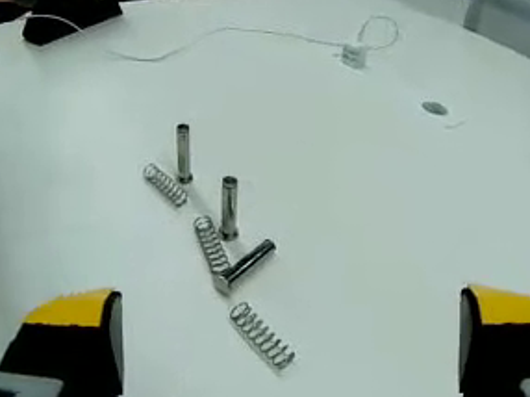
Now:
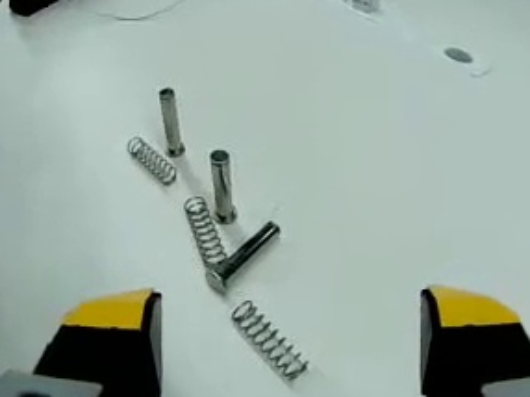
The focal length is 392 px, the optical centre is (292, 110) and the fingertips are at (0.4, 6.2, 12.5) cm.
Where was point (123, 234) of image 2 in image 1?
[139, 245]
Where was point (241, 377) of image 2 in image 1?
[238, 370]
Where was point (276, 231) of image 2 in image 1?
[272, 248]
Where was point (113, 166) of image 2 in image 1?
[129, 188]
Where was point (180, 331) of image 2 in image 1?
[184, 329]
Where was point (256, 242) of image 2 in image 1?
[254, 256]
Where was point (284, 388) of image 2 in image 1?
[275, 377]
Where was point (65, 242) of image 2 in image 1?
[86, 249]
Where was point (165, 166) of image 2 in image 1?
[177, 190]
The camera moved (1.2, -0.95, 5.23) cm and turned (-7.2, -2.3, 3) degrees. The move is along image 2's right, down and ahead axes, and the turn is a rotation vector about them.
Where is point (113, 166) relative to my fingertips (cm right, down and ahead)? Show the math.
Same point in image 1: (129, 188)
Lens distortion: large, but it mostly cancels out here
Without the rotation = (129, 188) rotated by (7.2, 2.3, -3) degrees = (153, 145)
Parallax in x = 153 - 113 = 40 px
Pixels from centre = 153 - 292 = -139 px
Depth = (focal length * move right - pixels from centre * move ahead) / parallax = (392 * 1.2 - (-139) * 5.23) / 40 = (470.4 - (-726.97)) / 40 = 1197.37 / 40 = 29.9 cm
Right of the camera ~ -14.9 cm
Down from the camera ~ 4.6 cm
From the fingertips = (right, down, depth) - fingertips = (-14.9, 4.6, 29.9) - (0.4, 6.2, 12.5) = (-15.3, -1.6, 17.4) cm
Between the fingers? no
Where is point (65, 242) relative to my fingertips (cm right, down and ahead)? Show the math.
Same point in image 1: (86, 249)
Lens distortion: too large to triangulate
Depth ~ 22.7 cm
Right of the camera ~ -15.7 cm
Down from the camera ~ 9.1 cm
From the fingertips = (right, down, depth) - fingertips = (-15.7, 9.1, 22.7) - (0.4, 6.2, 12.5) = (-16.1, 2.9, 10.2) cm
Between the fingers? no
